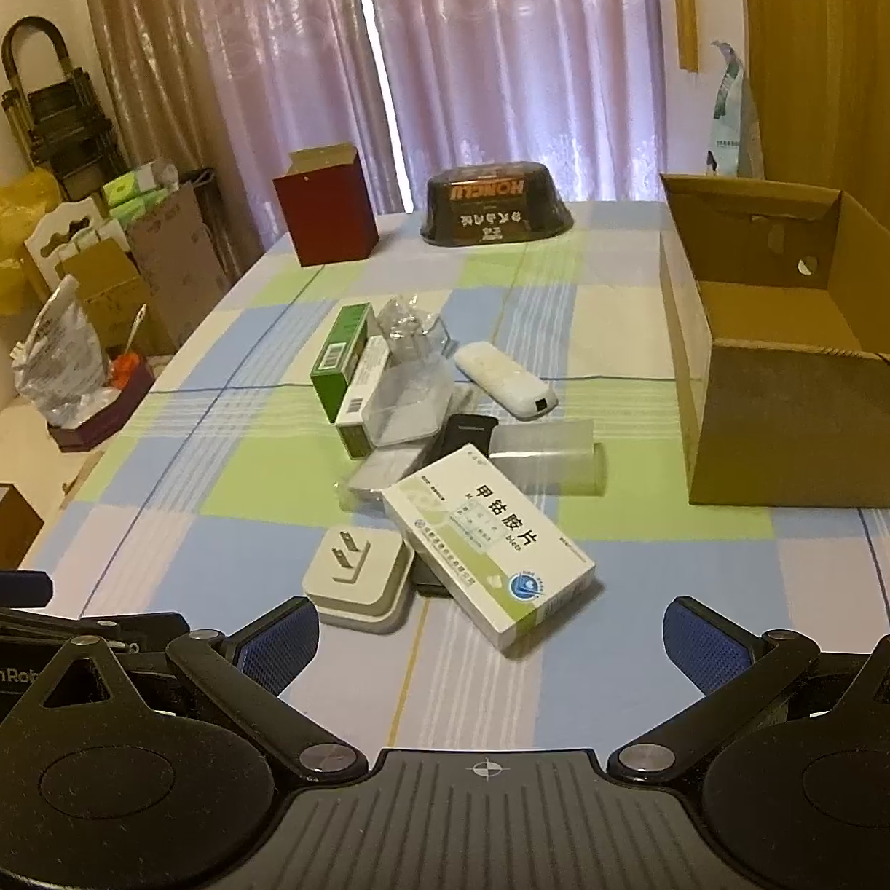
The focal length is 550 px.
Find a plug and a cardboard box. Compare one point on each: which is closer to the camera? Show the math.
Plug: pixel (356, 576), depth ≈ 31.4 cm
Cardboard box: pixel (834, 379), depth ≈ 25.7 cm
Compare the depths: 25.7 < 31.4
Closer to the camera: cardboard box
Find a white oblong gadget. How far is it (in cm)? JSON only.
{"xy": [506, 382], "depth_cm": 44.8}
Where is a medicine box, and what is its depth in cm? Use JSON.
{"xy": [497, 553], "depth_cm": 30.6}
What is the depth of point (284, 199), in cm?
63.7
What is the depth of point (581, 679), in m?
0.28
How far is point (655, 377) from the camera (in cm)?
45.3
